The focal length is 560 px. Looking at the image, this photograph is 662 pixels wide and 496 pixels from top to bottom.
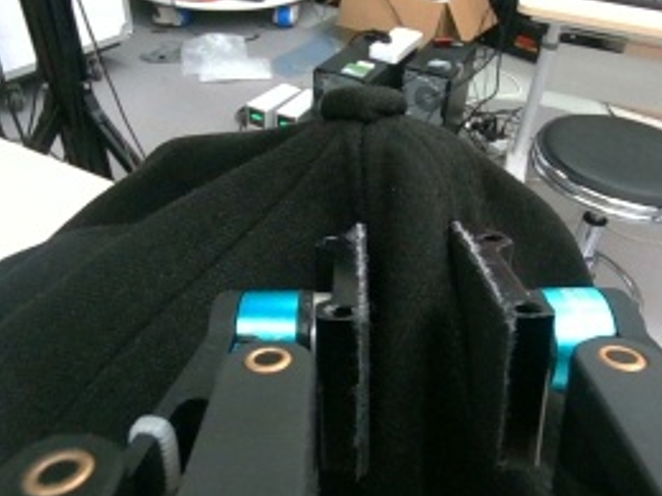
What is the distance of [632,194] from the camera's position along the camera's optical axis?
2.922ft

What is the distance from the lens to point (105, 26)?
2223mm

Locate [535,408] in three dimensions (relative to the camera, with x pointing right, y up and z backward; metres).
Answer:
(0.029, -0.023, -0.077)

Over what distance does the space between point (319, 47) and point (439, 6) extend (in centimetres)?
59.3

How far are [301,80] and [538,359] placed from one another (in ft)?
7.605

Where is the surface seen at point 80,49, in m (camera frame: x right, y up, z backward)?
(-0.597, 0.474, -1.331)

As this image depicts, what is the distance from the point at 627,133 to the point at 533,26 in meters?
1.715

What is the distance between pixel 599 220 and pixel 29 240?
3.252 ft

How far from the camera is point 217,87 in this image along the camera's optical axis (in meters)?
2.212

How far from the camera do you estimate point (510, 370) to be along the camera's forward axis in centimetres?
7.6

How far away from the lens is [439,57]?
1681 millimetres

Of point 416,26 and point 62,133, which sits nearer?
point 62,133

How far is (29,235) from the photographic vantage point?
0.508m

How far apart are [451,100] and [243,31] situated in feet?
4.600

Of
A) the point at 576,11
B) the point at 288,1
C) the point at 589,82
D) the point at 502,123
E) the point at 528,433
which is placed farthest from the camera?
the point at 288,1

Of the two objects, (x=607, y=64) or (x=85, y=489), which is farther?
(x=607, y=64)

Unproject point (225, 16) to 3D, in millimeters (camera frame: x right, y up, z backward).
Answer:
(-532, 1174, -2803)

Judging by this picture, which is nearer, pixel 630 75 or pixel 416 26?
pixel 630 75

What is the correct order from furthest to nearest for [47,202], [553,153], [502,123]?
[502,123], [553,153], [47,202]

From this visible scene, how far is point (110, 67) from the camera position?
2310 mm

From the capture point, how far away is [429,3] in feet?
7.457

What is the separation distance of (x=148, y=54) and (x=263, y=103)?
923 millimetres

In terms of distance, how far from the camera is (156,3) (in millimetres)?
2582
